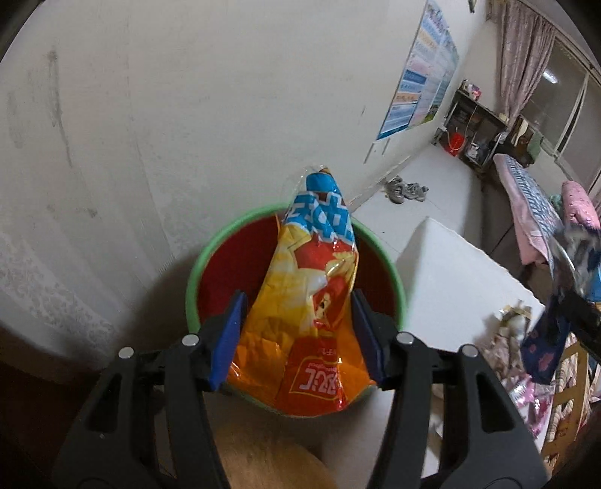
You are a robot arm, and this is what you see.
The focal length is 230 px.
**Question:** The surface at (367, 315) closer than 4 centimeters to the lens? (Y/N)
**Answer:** N

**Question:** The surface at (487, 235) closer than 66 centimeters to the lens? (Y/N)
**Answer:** N

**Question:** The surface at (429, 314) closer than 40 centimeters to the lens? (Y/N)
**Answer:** Y

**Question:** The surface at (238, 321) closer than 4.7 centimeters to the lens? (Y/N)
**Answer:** N

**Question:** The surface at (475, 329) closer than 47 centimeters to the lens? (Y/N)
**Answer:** Y

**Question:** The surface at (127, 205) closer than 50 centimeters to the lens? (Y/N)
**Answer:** Y

